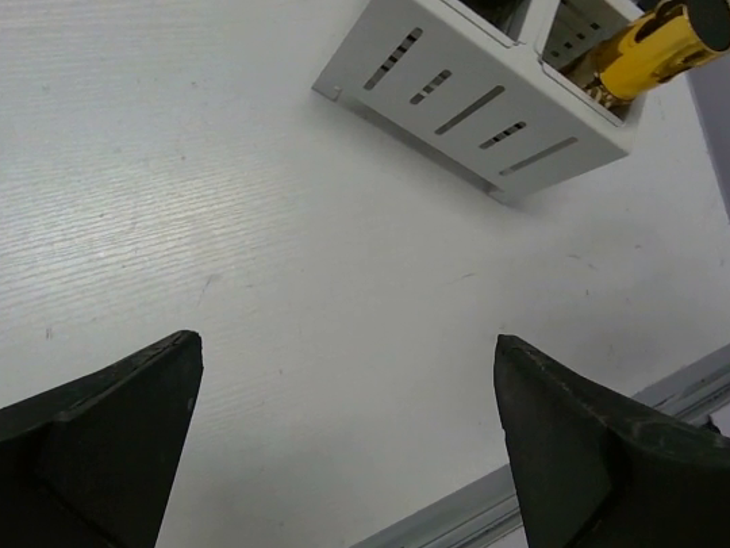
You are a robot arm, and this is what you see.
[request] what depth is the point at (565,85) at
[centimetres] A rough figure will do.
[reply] 32 centimetres
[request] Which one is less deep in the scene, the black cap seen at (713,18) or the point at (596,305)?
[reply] the black cap seen at (713,18)
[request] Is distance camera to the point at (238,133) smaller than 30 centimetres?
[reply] nope
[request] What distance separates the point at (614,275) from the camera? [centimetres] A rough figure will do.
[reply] 50 centimetres
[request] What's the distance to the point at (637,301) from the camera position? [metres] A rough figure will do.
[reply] 0.51 metres
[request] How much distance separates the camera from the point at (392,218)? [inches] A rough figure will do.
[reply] 16 inches
